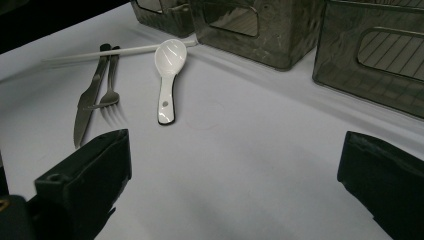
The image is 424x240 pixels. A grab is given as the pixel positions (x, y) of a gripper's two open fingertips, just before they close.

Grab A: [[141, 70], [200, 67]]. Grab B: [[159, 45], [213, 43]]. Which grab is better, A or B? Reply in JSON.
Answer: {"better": "A", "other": "misses"}

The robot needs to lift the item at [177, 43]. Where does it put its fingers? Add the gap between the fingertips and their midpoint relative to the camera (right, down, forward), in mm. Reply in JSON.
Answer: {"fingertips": [[150, 84], [186, 80]], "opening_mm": 44, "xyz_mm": [-50, -44, 253]}

